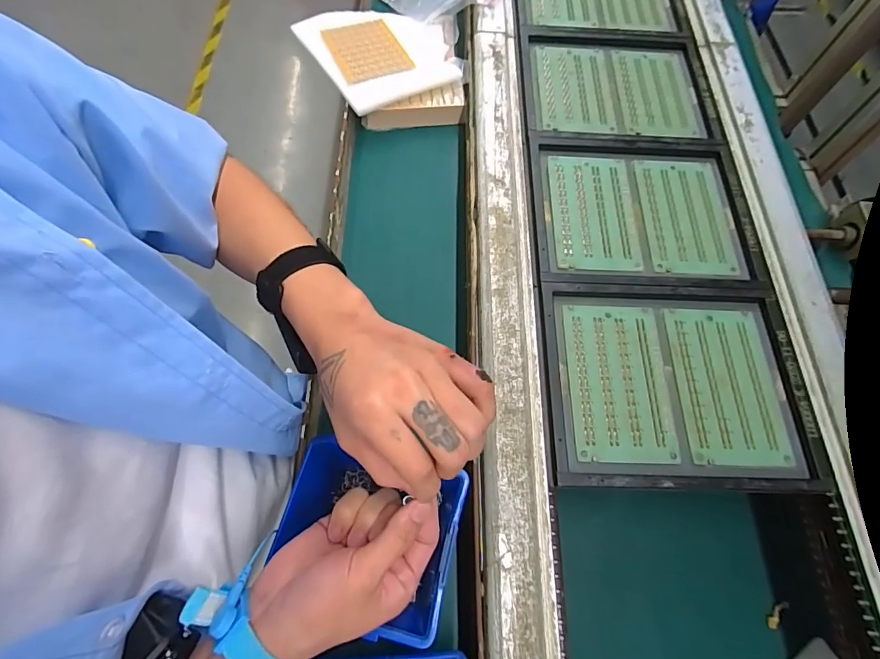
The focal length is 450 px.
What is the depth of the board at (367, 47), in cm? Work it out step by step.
Edge pixels: (320, 32), (414, 66)
Real span ≈ 12.7 cm
Span in the image = √((414 - 320)² + (66 - 32)²) = 100 px
Depth = focal length × real span / span in the image = 450 × 12.7 / 100 = 57.1 cm
